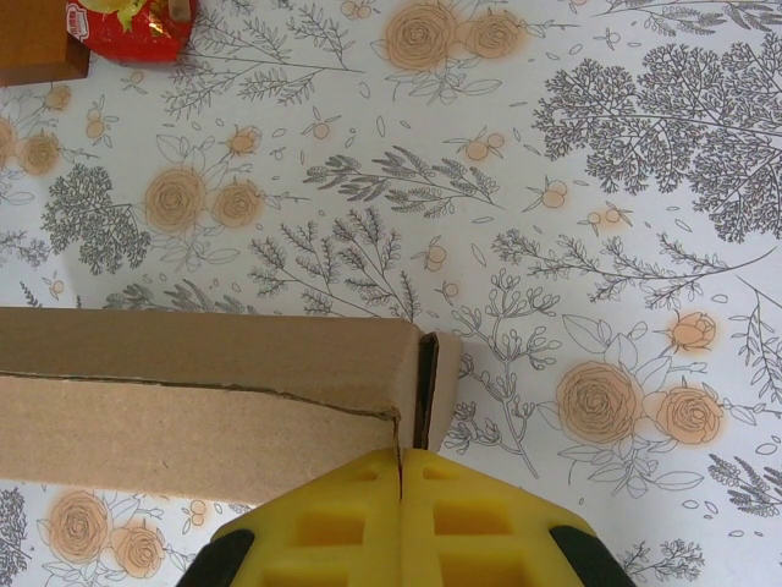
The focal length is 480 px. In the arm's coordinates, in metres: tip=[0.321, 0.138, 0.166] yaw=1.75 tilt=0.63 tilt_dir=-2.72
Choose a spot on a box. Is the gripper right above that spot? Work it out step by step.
Box: at (183, 393)
Where the gripper would land: (449, 415)
Offset right in the picture ~ -0.049 m
Offset up in the picture ~ 0.016 m
Picture right, in the arm's axes = (cos(yaw), sin(yaw)) = (cos(1.75), sin(1.75)) = (-0.178, 0.984)
Picture up, in the arm's axes = (-sin(yaw), cos(yaw)) = (-0.984, -0.178)
Move = offset right * picture right + offset up * picture up = -0.049 * (-0.178, 0.984) + 0.016 * (-0.984, -0.178) = (-0.007, -0.051) m
Target = tip + move = (0.321, 0.138) + (-0.007, -0.051) = (0.314, 0.087) m
Distance to move = sqrt((-0.007)**2 + (-0.051)**2) = 0.051 m
Lined up (within 0.02 m)? 0.051 >= 0.02, so no
